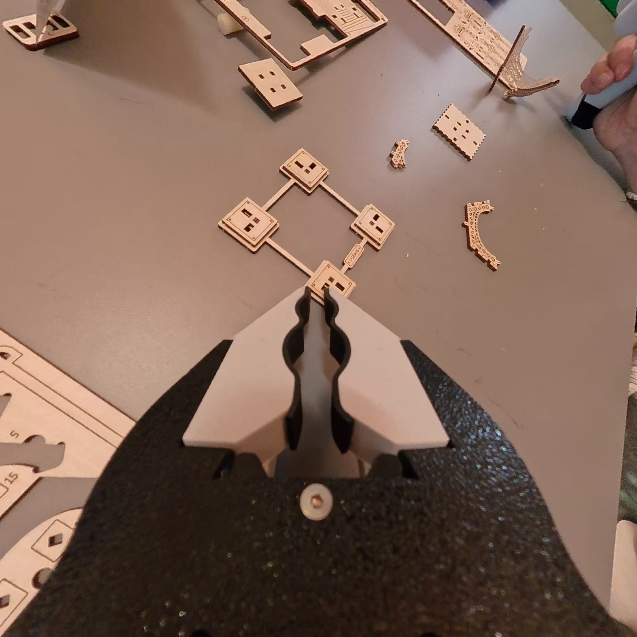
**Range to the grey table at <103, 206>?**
5.2 inches

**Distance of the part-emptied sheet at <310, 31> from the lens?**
8.8 inches

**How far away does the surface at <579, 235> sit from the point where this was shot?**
10.8 inches

